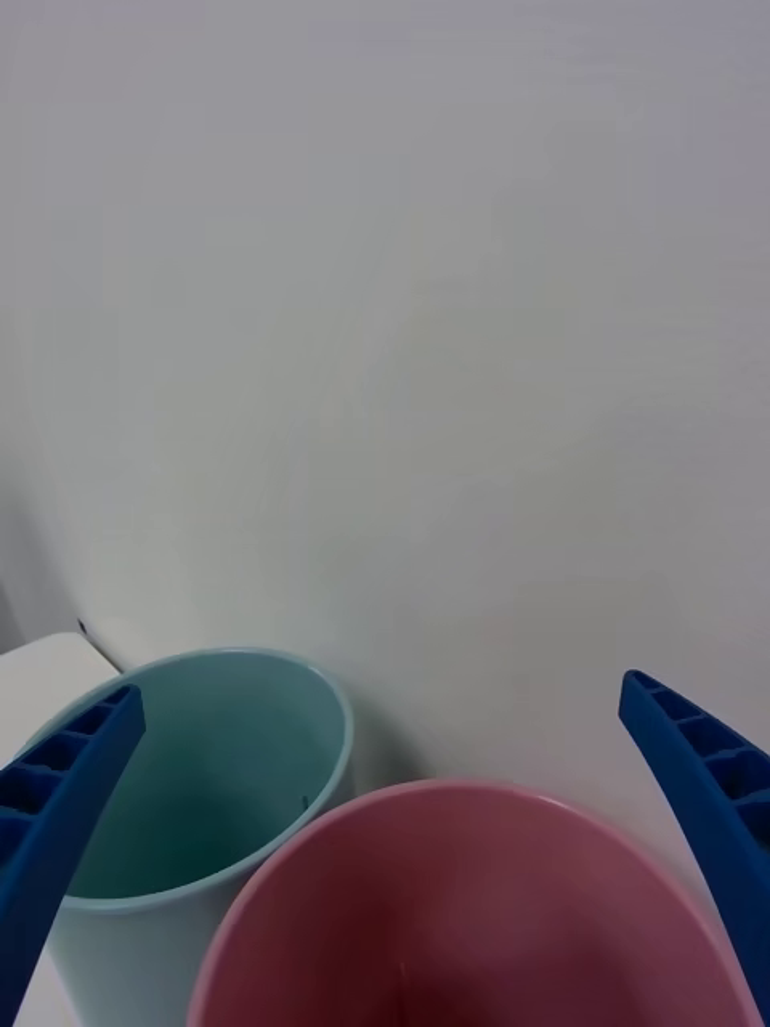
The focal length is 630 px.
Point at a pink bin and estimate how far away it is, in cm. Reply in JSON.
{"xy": [425, 904], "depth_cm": 27.1}
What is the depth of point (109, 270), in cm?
44.0
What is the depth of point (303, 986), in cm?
24.1
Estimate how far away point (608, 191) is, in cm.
18.2
